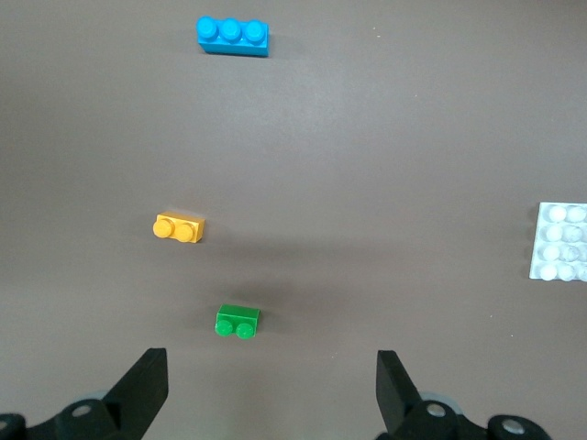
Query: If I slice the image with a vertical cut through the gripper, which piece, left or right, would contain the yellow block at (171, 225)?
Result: left
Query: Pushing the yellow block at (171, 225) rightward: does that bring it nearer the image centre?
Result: yes
